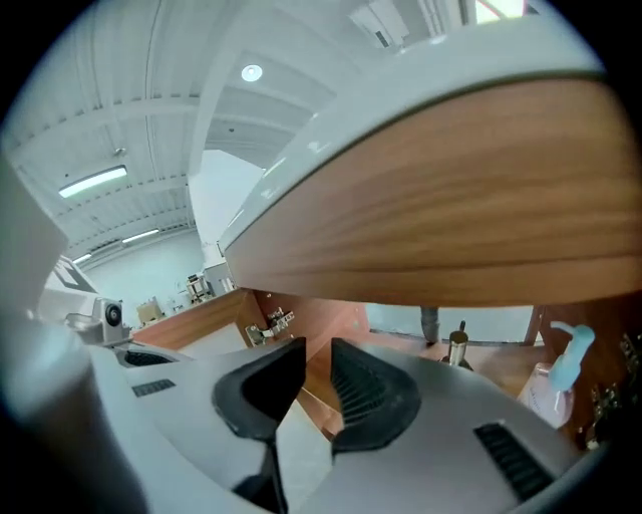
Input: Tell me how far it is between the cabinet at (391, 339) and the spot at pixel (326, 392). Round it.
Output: 0.20 m
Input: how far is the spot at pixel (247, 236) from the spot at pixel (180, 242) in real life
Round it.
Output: 6.11 m
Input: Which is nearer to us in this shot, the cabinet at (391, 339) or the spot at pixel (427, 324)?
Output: the spot at pixel (427, 324)
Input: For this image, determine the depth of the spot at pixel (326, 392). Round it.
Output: 0.26 m
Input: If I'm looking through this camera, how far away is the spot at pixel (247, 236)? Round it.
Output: 0.16 m
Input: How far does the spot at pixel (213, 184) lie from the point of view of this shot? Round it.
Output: 2.87 m
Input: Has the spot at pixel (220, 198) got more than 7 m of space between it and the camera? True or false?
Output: false
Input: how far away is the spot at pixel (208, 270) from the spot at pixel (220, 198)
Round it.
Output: 3.23 m
